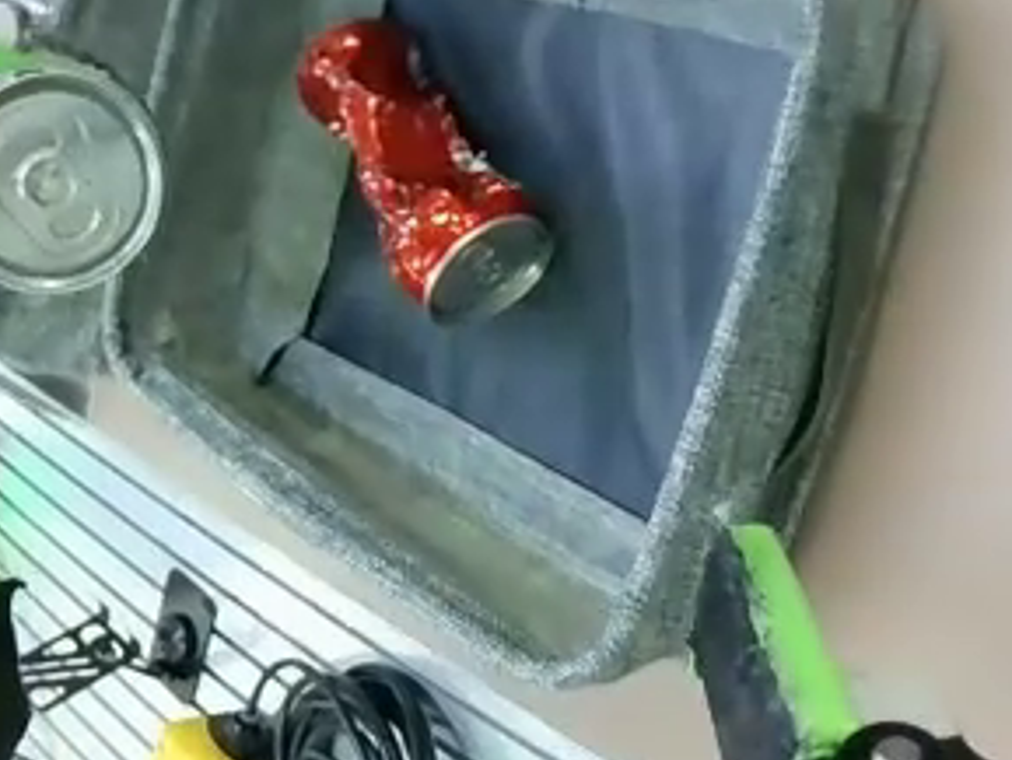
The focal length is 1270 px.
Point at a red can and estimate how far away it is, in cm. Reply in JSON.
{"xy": [463, 232], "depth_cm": 42.5}
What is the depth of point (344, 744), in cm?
70.7
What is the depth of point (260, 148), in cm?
55.7
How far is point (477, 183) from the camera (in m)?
0.452
